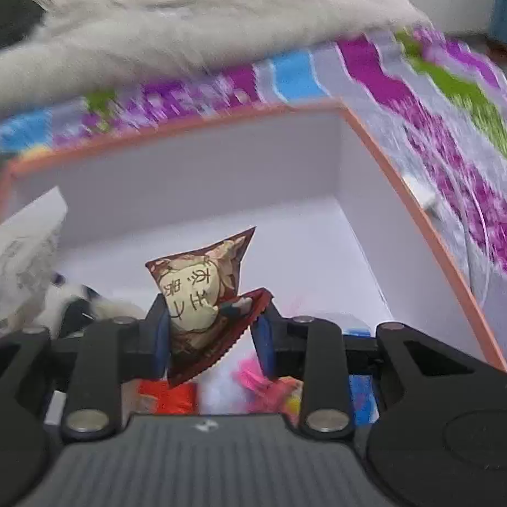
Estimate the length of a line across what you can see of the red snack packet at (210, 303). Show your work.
True size ≈ 4.1 cm
Endpoints: (197, 249), (223, 354)
Apparent size = √((223 - 197)² + (354 - 249)²) = 108 px
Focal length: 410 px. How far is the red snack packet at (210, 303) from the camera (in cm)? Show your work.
Depth = focal length · true size / apparent size = 410 · 4.1 / 108 = 15.6 cm
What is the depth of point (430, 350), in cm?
8.1
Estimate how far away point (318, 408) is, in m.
0.066
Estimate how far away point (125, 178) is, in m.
0.373
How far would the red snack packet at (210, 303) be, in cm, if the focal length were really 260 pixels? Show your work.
Depth = focal length · true size / apparent size = 260 · 4.1 / 108 = 9.9 cm
